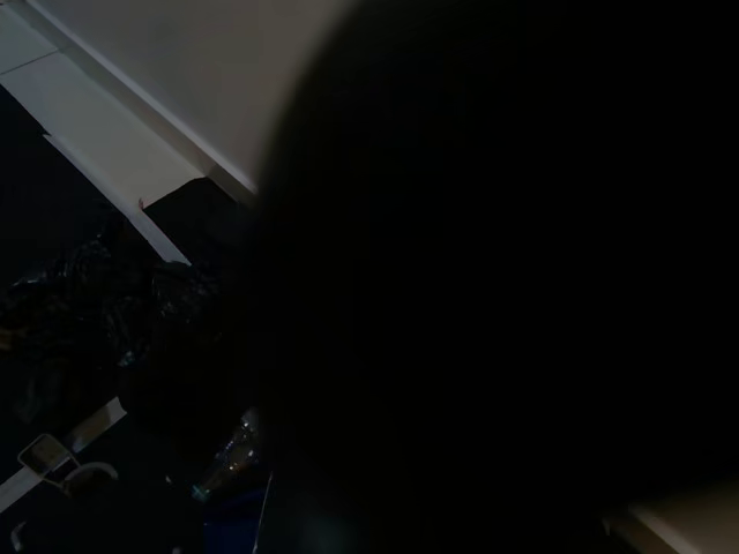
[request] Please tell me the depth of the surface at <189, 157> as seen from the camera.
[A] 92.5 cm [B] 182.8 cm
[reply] A
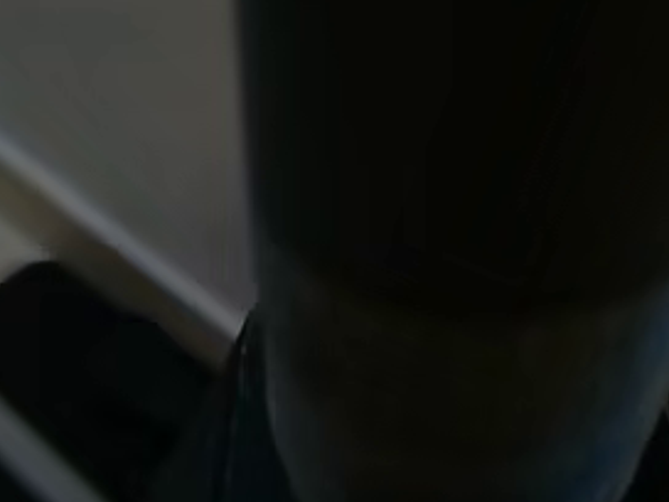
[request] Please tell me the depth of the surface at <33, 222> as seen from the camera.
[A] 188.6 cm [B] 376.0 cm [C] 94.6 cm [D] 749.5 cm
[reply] C
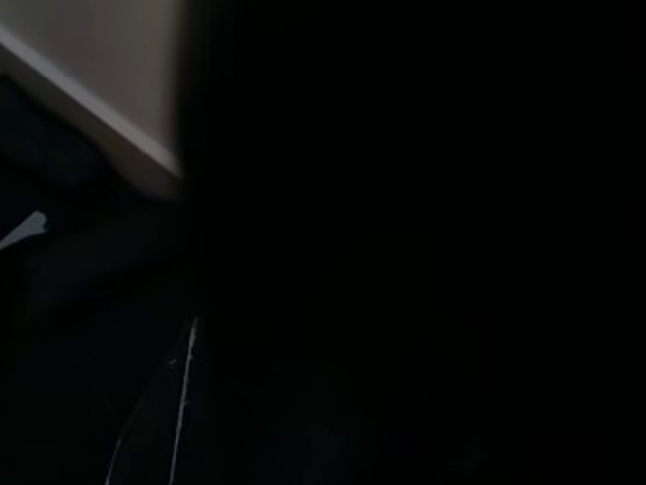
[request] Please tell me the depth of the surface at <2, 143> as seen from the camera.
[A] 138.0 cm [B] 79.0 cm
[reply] B
